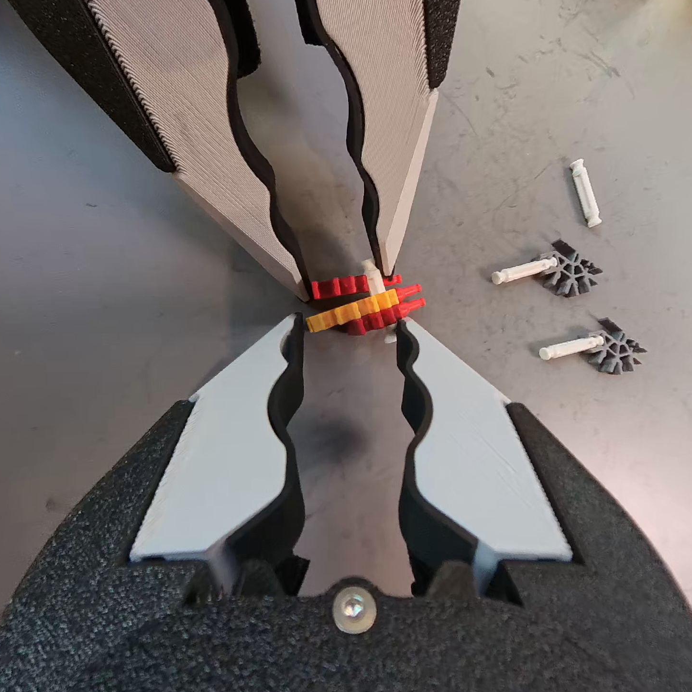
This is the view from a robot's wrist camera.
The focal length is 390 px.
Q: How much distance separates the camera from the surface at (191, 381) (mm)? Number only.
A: 147
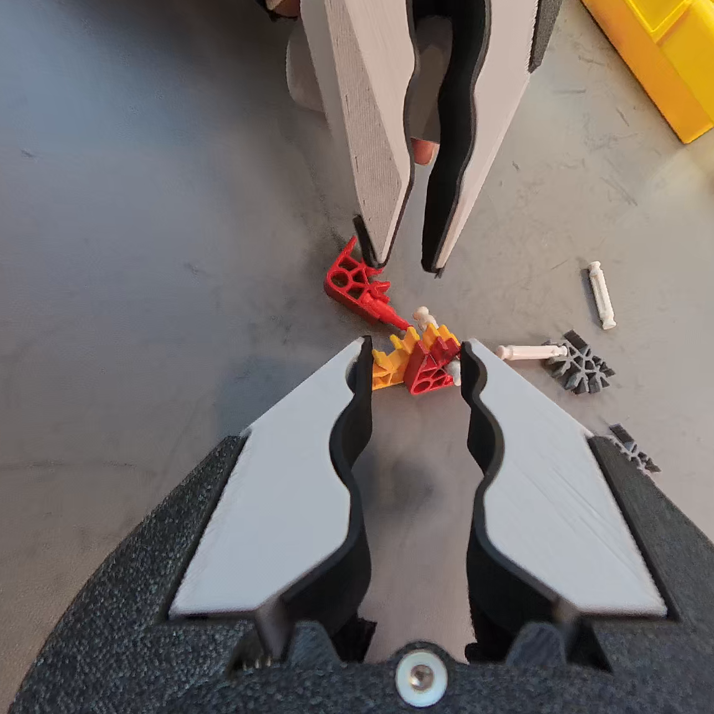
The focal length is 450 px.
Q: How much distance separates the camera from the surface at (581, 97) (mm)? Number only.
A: 254
